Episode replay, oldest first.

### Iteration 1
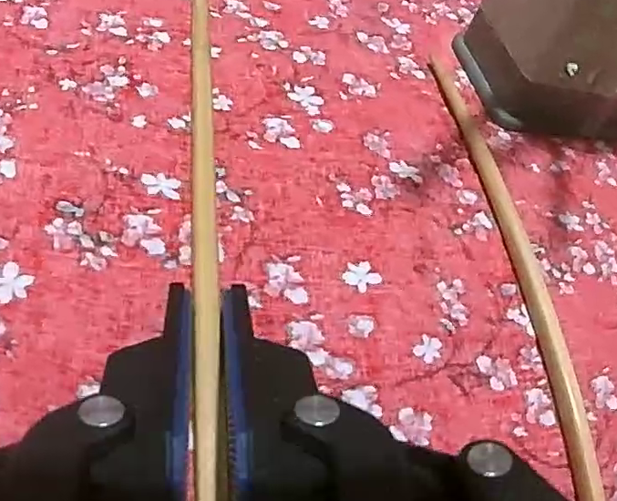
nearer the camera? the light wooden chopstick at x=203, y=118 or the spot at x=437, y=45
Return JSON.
{"value": "light wooden chopstick at x=203, y=118"}

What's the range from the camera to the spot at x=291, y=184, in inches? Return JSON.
{"value_in": 6.3}

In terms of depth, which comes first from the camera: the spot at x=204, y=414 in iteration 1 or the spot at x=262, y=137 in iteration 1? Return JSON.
{"value": "spot at x=204, y=414 in iteration 1"}


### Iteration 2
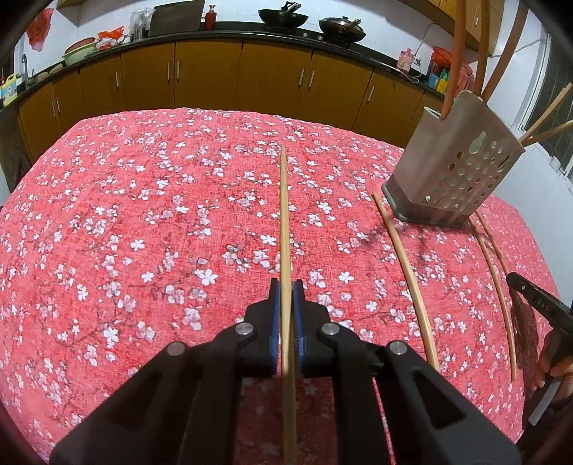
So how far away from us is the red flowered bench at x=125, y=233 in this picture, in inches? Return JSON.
{"value_in": 5.0}


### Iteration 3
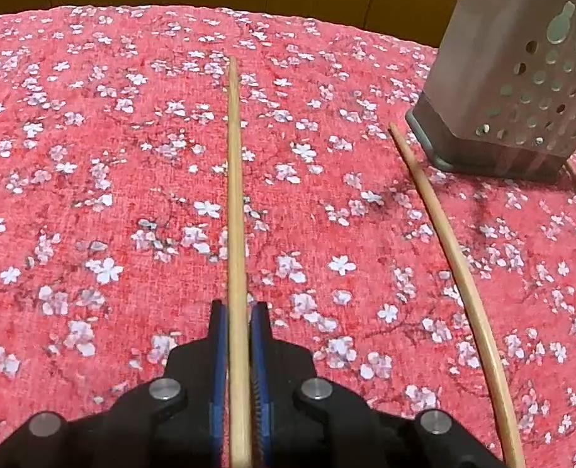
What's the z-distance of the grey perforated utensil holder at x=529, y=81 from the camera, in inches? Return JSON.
{"value_in": 6.5}

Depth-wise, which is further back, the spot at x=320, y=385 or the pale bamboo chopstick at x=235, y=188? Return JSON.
{"value": "pale bamboo chopstick at x=235, y=188"}


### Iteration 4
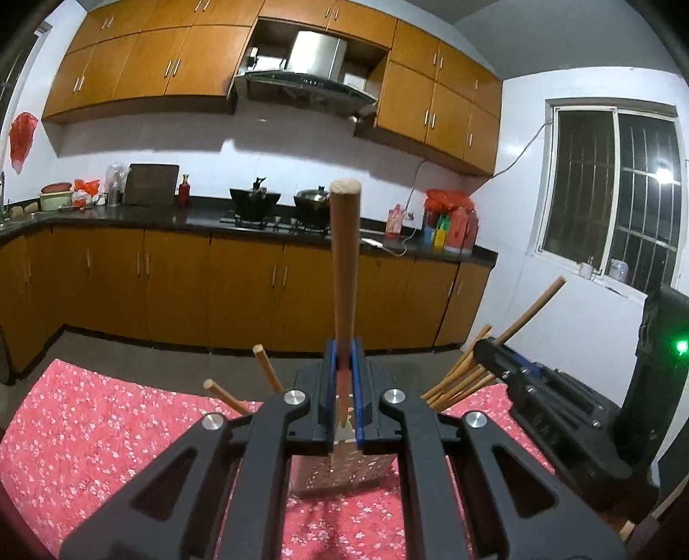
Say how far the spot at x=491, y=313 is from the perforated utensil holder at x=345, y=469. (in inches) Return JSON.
{"value_in": 75.5}

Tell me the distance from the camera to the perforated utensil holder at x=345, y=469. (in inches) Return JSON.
{"value_in": 9.8}

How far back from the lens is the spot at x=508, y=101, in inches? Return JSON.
{"value_in": 60.0}


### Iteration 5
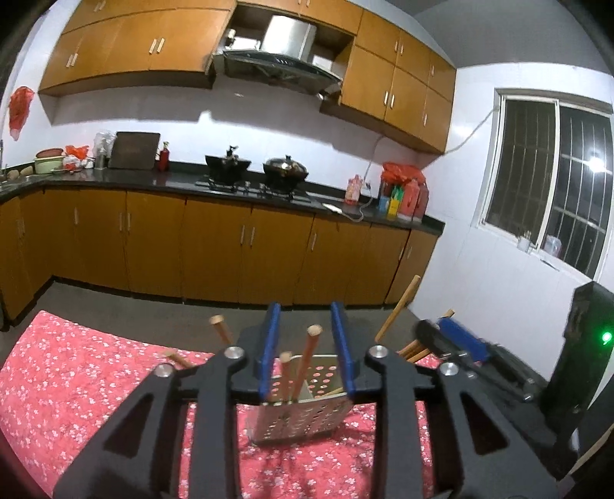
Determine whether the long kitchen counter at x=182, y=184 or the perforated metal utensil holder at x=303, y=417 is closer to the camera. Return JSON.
{"value": "perforated metal utensil holder"}

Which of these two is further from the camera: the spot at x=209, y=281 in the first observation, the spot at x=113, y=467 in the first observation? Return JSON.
{"value": "spot at x=209, y=281 in the first observation"}

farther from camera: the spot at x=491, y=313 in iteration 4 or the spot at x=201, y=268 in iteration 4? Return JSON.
{"value": "spot at x=491, y=313 in iteration 4"}

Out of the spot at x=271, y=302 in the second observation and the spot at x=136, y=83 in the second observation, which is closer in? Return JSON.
{"value": "spot at x=271, y=302 in the second observation"}

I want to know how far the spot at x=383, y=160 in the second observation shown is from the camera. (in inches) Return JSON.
{"value_in": 10.7}

